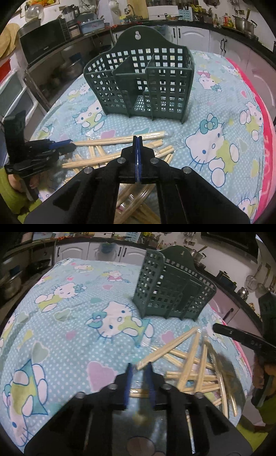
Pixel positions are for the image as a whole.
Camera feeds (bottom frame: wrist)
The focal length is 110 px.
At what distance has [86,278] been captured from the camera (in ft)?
0.80

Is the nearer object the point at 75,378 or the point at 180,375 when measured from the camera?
the point at 75,378

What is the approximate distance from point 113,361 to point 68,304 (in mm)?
142

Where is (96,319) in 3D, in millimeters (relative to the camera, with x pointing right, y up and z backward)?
(-65, 35, -155)

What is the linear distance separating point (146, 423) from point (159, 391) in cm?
4.7

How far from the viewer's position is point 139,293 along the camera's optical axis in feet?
0.64

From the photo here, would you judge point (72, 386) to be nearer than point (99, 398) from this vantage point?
No

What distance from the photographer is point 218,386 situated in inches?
5.28

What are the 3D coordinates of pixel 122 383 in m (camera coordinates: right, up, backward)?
(-0.013, -0.035, -0.084)

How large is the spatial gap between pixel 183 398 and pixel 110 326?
0.13 meters

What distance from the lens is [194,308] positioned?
0.23 metres

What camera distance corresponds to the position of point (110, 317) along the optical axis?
166mm

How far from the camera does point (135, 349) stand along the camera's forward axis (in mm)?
142

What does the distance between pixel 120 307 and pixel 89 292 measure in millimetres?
87

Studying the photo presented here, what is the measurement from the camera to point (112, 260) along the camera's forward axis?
98.9cm

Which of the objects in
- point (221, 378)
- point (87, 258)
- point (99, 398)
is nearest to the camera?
point (99, 398)

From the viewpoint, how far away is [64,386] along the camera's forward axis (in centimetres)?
8.3
